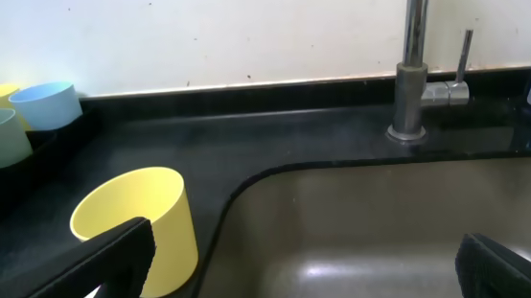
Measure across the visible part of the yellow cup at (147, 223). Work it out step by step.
True size: about 9.9 cm
Edge pixels: (104, 184), (195, 267)
Size in pixels = sqrt((195 - 104)^2 + (267 - 184)^2) = 123 px
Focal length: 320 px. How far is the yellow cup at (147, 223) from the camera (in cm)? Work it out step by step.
Distance = focal length * true size / size in pixels = 320 * 9.9 / 123 = 25.8 cm
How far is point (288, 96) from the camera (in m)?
0.489
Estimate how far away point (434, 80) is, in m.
0.477
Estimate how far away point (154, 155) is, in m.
0.430
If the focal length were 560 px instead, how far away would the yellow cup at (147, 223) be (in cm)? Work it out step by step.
Distance = focal length * true size / size in pixels = 560 * 9.9 / 123 = 45.1 cm
